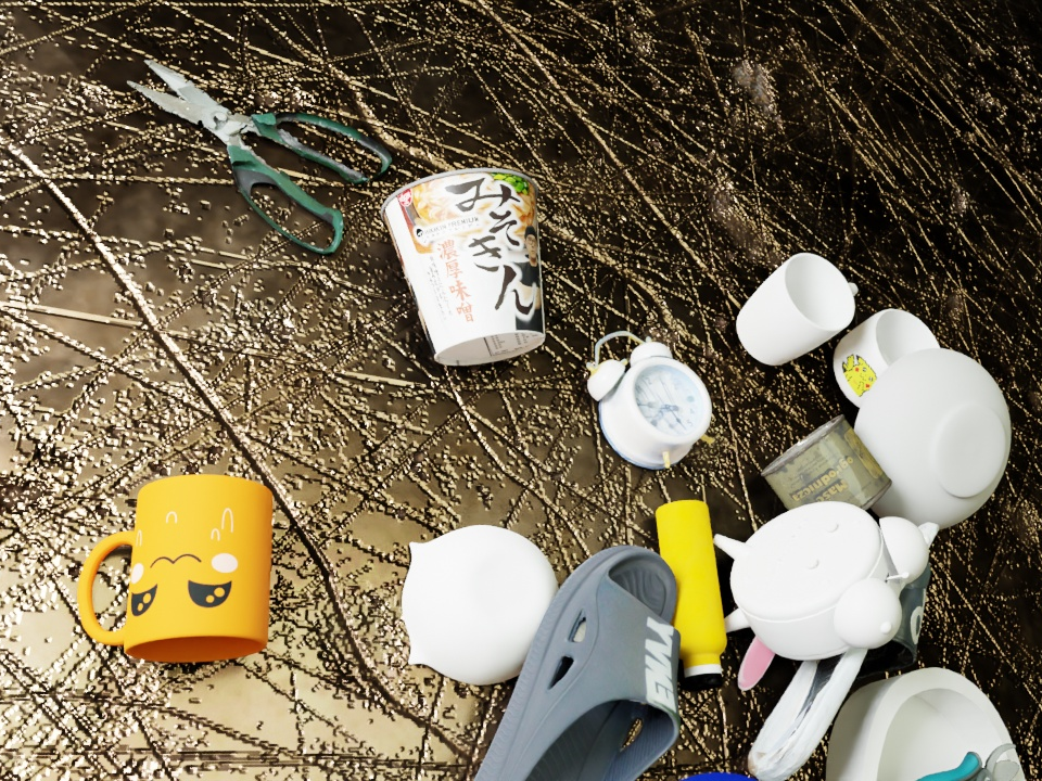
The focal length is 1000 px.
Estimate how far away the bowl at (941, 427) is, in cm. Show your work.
Endpoints: (941, 347), (941, 529)
Physical size ≈ 16.9 cm
Apparent size = 529 − 347 = 182 px
Depth = focal length × physical size / apparent size = 1000 × 16.9 / 182 = 92.9 cm
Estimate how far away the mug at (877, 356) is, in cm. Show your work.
Endpoints: (839, 388), (926, 325)
Physical size ≈ 10.7 cm
Apparent size = √((926 − 839)² + (388 − 325)²) = 107 px
Depth = focal length × physical size / apparent size = 1000 × 10.7 / 107 = 100.0 cm
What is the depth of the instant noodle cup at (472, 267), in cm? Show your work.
Endpoints: (466, 169), (465, 366)
Physical size ≈ 15.4 cm
Apparent size = √((466 − 465)² + (366 − 169)²) = 197 px
Depth = focal length × physical size / apparent size = 1000 × 15.4 / 197 = 78.2 cm
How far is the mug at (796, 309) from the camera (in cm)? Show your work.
Endpoints: (752, 357), (839, 270)
Physical size ≈ 11.7 cm
Apparent size = √((839 − 752)² + (357 − 270)²) = 123 px
Depth = focal length × physical size / apparent size = 1000 × 11.7 / 123 = 95.1 cm
